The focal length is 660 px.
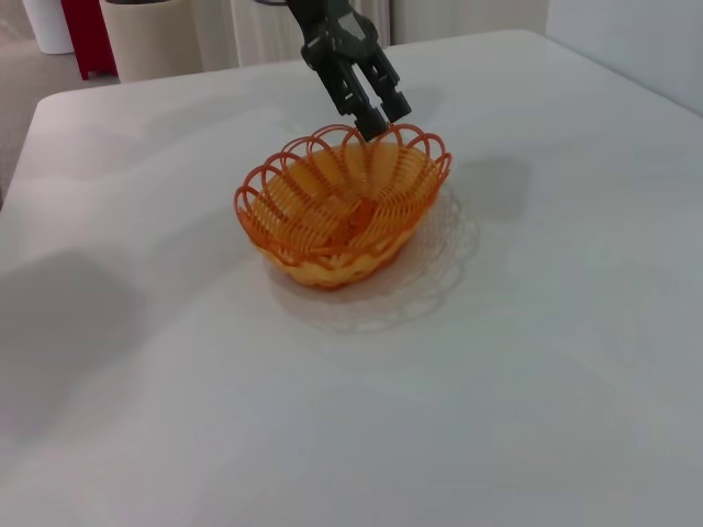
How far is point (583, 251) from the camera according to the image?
41.0 cm

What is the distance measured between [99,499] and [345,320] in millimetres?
150

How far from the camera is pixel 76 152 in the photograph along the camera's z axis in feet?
1.932

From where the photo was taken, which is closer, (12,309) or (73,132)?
(12,309)

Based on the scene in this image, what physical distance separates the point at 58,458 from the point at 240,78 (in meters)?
0.524

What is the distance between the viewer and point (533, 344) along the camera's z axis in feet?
1.124

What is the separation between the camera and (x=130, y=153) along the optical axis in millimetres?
581

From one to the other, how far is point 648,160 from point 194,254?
341mm

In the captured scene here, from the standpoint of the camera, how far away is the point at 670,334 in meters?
0.344

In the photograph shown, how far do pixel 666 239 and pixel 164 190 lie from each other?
1.176 feet

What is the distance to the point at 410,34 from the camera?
1203mm

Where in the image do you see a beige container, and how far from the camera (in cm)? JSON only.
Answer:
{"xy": [165, 37], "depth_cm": 168.1}

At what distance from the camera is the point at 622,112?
586mm

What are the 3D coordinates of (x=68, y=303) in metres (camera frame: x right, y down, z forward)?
(-0.172, 0.023, 0.399)

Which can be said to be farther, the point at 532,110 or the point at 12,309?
the point at 532,110

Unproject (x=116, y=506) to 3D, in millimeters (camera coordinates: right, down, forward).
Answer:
(-99, 100, 276)

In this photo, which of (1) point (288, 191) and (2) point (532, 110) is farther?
(2) point (532, 110)

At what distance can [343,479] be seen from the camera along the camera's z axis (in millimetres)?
280
